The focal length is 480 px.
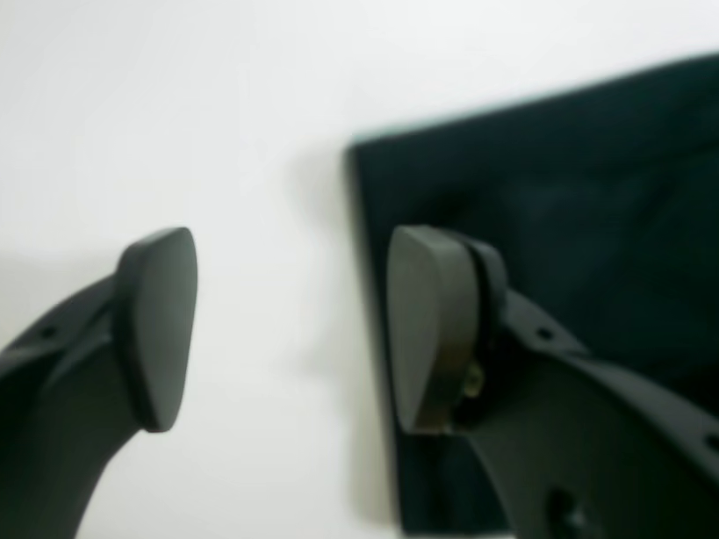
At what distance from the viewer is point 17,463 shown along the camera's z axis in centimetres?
6.0

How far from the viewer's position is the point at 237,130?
18.1 cm

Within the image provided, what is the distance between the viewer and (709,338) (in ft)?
0.61

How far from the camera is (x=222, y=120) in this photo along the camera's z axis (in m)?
0.18

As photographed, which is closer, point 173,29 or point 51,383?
point 51,383

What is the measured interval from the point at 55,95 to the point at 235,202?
8.7 cm

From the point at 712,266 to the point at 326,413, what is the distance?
15.1 cm

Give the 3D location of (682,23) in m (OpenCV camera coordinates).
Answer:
(0.109, -0.084, 0.177)

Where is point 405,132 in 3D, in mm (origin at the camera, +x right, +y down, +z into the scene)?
(16, -50, 180)

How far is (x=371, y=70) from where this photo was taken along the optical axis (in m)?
0.18

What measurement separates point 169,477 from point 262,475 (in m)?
0.04

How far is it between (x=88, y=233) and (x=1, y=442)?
0.480 ft

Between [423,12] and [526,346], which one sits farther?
[423,12]

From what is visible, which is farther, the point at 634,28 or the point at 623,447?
the point at 634,28

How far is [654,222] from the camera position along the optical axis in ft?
0.61

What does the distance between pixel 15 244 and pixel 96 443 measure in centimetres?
15.2

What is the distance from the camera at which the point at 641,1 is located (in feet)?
0.58

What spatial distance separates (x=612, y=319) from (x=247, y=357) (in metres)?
0.14

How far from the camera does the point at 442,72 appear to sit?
0.587ft

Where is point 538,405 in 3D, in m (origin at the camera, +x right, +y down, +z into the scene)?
(0.028, 0.022, 0.078)

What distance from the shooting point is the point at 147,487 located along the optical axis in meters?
0.19
